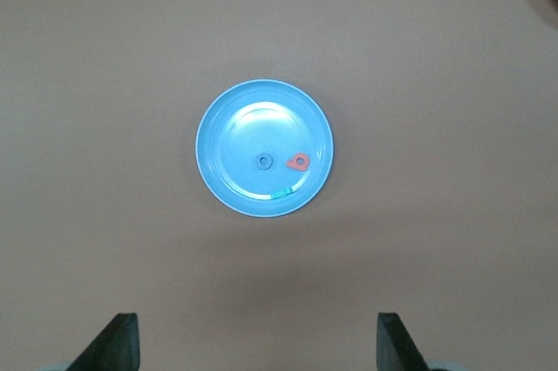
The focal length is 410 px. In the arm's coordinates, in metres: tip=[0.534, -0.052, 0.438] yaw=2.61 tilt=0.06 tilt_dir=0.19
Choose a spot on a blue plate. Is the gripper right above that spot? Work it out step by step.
Blue plate: pixel (264, 139)
Spot straight below the gripper: (291, 173)
Error right in the picture ≈ -0.038 m
Error up in the picture ≈ 0.052 m
Picture right, in the arm's axes = (cos(yaw), sin(yaw)) = (cos(2.61), sin(2.61)) = (-0.862, 0.507)
Picture up, in the arm's axes = (-sin(yaw), cos(yaw)) = (-0.507, -0.862)
Move = error right * picture right + error up * picture up = -0.038 * (-0.862, 0.507) + 0.052 * (-0.507, -0.862) = (0.006, -0.064) m
New position = tip + move = (0.534, -0.052) + (0.006, -0.064) = (0.540, -0.116) m
Length of the move = sqrt(0.006^2 + (-0.064)^2) = 0.064 m
Lined up (within 0.02 m)? 0.064 >= 0.02, so no
